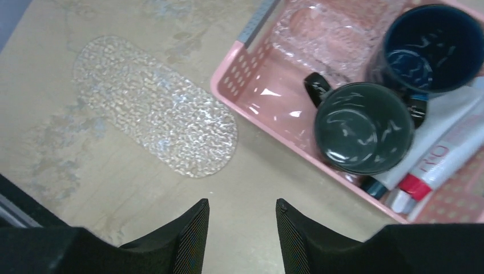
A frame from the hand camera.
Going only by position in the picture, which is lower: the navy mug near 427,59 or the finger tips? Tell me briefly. The finger tips are lower in the picture.
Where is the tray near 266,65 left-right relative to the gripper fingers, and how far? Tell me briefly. 1.3 inches right.
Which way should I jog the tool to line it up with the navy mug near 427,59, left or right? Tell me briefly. Right, no doubt.
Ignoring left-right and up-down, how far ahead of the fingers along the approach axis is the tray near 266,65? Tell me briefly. Close to 9.4 inches.
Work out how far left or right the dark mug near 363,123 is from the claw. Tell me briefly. That's 5.0 inches right.
